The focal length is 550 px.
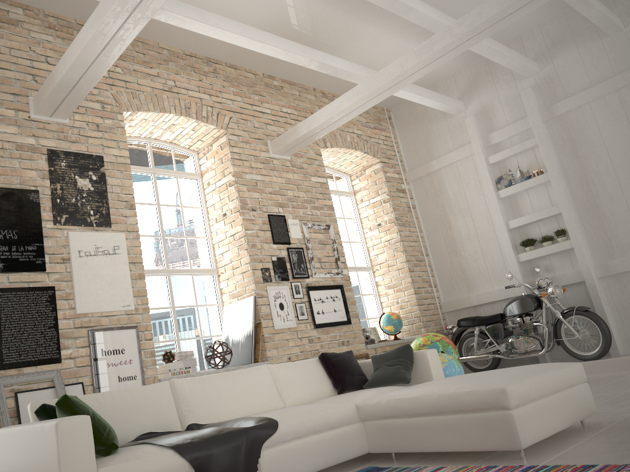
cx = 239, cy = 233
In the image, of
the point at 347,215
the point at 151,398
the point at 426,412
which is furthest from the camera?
the point at 347,215

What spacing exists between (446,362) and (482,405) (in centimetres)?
290

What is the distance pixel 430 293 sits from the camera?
8.68 m

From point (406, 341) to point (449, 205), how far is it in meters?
2.39

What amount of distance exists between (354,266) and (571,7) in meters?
4.68

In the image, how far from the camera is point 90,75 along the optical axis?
191 inches

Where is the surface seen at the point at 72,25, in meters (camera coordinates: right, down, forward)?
(-1.81, -2.25, 5.95)

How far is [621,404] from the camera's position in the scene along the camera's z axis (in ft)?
14.2

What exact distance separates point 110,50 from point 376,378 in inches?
138

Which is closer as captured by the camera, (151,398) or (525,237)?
(151,398)

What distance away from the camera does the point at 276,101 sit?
774 cm

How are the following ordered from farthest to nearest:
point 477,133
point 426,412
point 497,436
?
point 477,133
point 426,412
point 497,436

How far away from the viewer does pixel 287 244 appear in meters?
6.95

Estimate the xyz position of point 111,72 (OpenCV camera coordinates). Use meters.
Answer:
(-1.42, -1.79, 6.08)

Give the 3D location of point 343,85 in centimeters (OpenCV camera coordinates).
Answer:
(162, -229, 853)

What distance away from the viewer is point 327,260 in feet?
24.1

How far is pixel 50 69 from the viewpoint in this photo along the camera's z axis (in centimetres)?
561

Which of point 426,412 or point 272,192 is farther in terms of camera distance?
point 272,192

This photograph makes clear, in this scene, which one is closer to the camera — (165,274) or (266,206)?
(165,274)

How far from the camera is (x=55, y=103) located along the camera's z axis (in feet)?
17.0

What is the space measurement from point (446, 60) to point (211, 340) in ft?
13.4

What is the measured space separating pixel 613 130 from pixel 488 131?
64.7 inches

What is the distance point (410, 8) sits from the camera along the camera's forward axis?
5.75 m
